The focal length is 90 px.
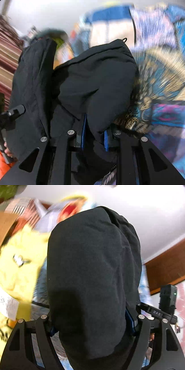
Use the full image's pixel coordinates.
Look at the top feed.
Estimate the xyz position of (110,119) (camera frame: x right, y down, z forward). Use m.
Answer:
(0.019, 0.028, 0.088)

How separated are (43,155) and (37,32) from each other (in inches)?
66.73

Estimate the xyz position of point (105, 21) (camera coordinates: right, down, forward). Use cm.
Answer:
(4.9, -28.6, 26.3)

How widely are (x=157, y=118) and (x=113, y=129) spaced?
59mm

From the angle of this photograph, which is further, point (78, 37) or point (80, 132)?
point (78, 37)

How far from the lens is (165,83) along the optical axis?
3.47 inches

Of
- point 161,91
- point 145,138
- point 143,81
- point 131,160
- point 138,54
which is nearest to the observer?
point 131,160

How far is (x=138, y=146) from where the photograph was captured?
0.196ft

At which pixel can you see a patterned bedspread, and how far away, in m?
(166,92), 0.084 m

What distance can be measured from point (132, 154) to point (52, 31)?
1536mm

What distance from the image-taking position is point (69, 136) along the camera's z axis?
0.071m

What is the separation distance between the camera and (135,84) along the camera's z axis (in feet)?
0.407

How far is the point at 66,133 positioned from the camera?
7.6cm

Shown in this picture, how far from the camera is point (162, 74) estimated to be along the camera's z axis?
0.310ft

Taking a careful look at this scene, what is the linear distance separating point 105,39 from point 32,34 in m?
1.473

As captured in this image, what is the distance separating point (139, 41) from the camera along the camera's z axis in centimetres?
15.0

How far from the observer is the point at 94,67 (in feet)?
0.427

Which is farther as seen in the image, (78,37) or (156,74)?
(78,37)
